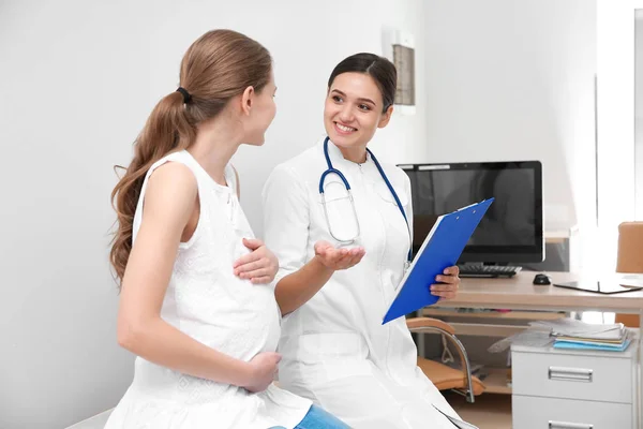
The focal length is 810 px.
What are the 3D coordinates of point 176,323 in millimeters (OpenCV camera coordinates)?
(-244, 183, 1362)

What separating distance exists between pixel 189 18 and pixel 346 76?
1.72 ft

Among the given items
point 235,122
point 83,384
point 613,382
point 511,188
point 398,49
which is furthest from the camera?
point 398,49

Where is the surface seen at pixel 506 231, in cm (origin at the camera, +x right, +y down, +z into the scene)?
(74, 7, 324)

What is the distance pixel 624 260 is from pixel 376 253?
177 cm

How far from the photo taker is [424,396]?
193 centimetres

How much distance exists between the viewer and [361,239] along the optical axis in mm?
1997

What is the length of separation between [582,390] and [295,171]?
52.5 inches

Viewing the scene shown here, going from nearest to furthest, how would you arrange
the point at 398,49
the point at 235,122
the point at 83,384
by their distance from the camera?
the point at 235,122 → the point at 83,384 → the point at 398,49

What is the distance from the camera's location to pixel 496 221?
325 cm

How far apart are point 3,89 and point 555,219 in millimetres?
3460

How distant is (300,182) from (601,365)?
1.30 metres

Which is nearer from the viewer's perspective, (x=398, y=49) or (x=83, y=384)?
(x=83, y=384)

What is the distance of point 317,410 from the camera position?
149 cm

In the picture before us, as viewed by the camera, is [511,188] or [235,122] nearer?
[235,122]

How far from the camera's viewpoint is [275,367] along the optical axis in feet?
4.74

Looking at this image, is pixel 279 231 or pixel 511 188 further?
pixel 511 188

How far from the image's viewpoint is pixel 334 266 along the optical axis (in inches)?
61.6

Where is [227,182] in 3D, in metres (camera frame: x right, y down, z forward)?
(-0.18, -0.06, 1.58)

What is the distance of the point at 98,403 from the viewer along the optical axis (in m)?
1.98

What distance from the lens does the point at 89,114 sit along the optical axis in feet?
6.27

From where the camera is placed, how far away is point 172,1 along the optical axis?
2.24 metres

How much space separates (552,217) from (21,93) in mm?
3404
